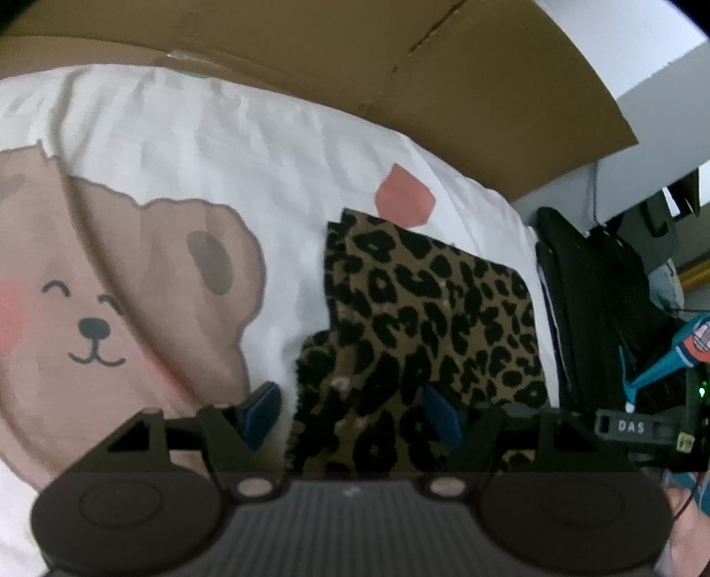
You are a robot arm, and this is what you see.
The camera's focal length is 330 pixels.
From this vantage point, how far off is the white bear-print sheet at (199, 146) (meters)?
~0.162m

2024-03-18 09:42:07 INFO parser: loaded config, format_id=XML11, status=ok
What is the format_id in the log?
XML11

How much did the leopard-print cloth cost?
Can't tell from the photo

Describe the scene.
A folded leopard-print cloth lies on a white sheet printed with a smiling brown cartoon bear. Brown cardboard runs along the top, and dark equipment is visible on the right. A black gripper with blue parts reaches in from the bottom.

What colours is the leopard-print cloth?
Brown with black spots

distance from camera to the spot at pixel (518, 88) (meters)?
~0.231m

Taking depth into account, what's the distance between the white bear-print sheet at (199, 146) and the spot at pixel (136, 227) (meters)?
~0.065m

